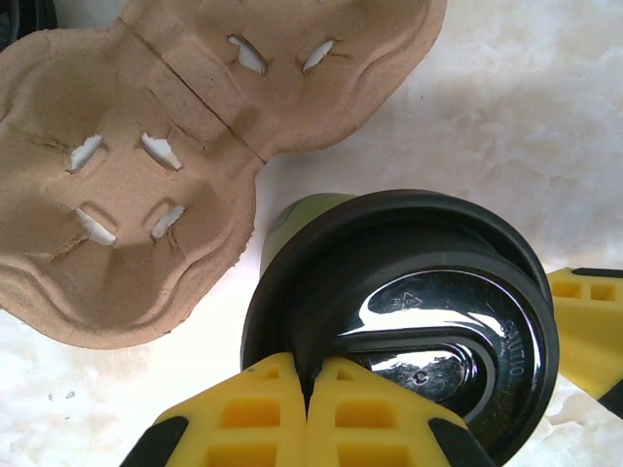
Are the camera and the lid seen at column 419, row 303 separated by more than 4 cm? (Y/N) Y
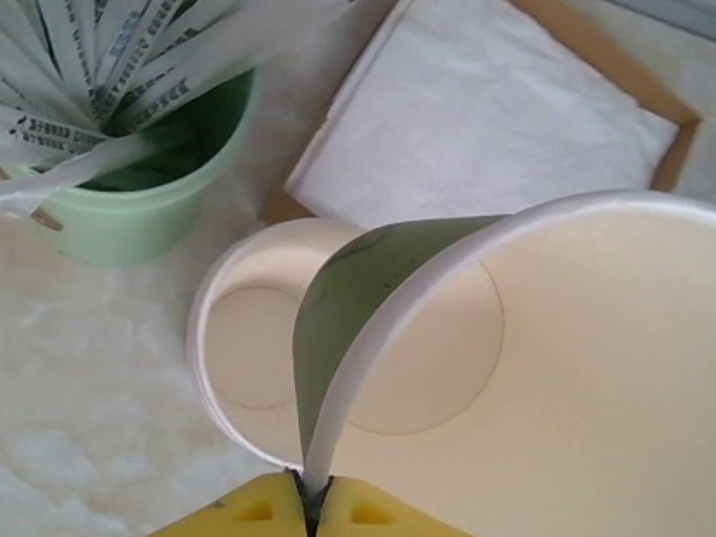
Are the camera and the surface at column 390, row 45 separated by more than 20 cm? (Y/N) Y
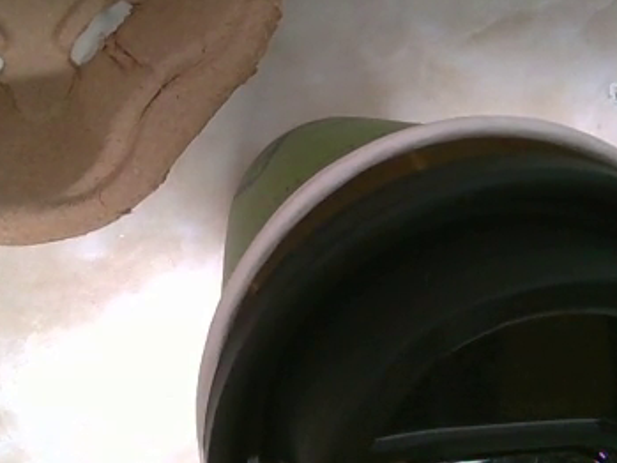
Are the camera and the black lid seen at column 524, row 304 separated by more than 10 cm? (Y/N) N
